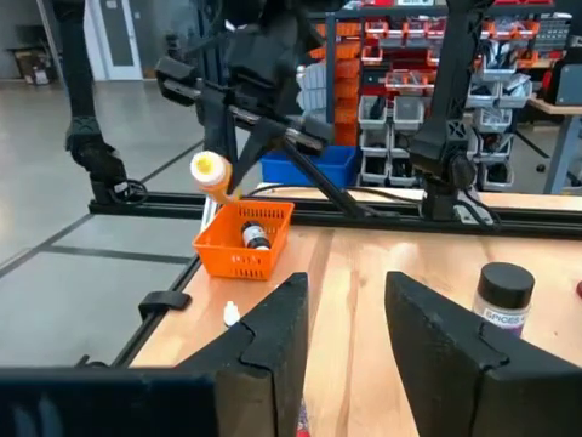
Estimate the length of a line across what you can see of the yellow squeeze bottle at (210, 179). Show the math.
Real size ≈ 3.3 cm
Opposite edges: (199, 185), (230, 170)
Apparent size = √((230 − 199)² + (185 − 170)²) = 34 px
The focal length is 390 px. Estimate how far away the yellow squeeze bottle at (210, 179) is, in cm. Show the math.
Depth = focal length × real size ÷ apparent size = 390 × 3.3 ÷ 34 = 37.9 cm
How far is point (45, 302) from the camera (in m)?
1.879
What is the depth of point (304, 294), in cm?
9.1
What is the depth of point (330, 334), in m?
0.448
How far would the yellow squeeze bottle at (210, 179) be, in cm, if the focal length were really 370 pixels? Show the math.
Depth = focal length × real size ÷ apparent size = 370 × 3.3 ÷ 34 = 35.9 cm
